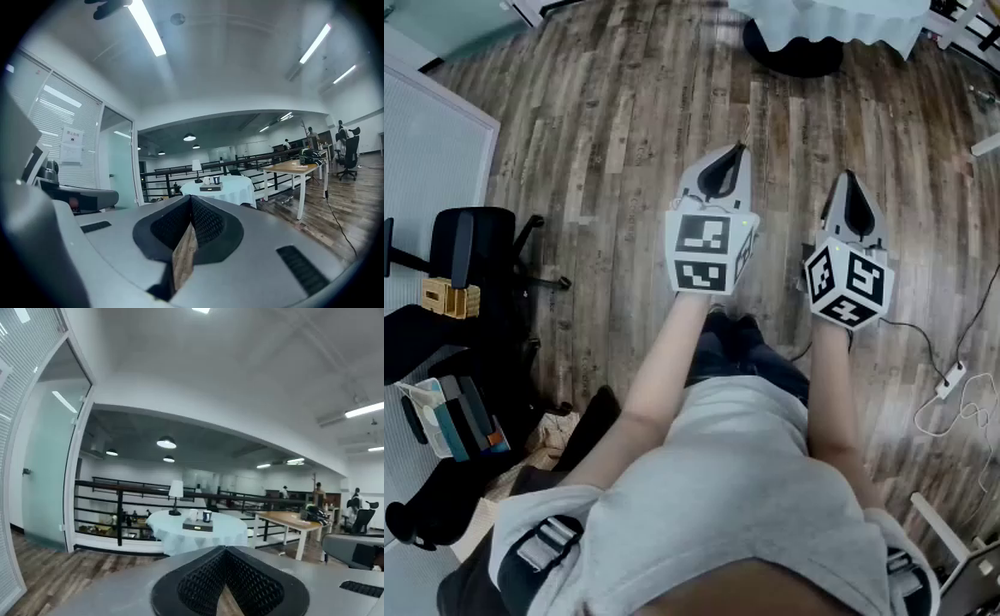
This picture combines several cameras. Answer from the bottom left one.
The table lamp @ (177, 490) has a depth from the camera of 4.5 feet.
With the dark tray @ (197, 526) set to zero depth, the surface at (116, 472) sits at 17.0 feet.
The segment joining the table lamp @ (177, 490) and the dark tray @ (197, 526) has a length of 1.8 feet.
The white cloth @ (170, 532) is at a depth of 2.8 feet.
